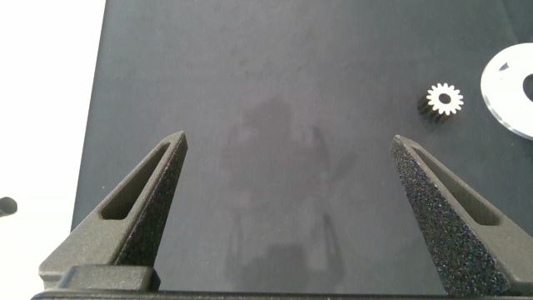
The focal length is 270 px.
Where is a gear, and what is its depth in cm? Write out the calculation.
Location: (441, 103)
Endpoints: (428, 92), (453, 113)
Apparent size = √((453 − 428)² + (113 − 92)²) = 33 px
Actual size ≈ 3.9 cm
Distance from the camera = focal length × actual size / apparent size = 270 × 3.9 / 33 = 31.9 cm
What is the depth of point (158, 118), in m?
0.37
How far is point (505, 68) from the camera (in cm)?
35.5
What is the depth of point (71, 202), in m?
0.34
